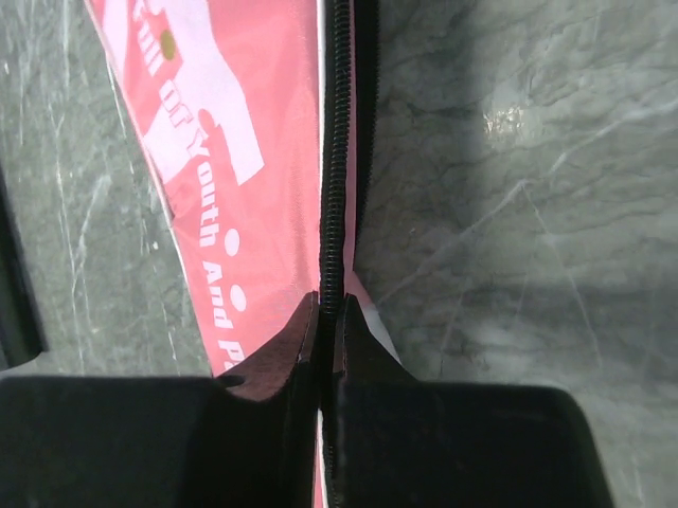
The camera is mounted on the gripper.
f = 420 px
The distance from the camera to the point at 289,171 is 15.9 centimeters.
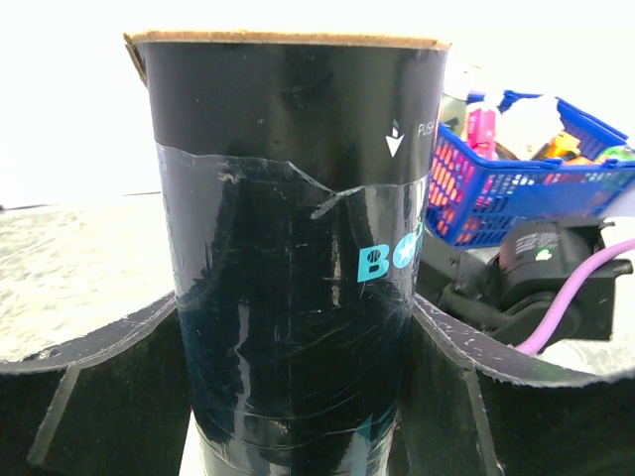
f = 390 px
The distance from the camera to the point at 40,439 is 6.0 centimeters.
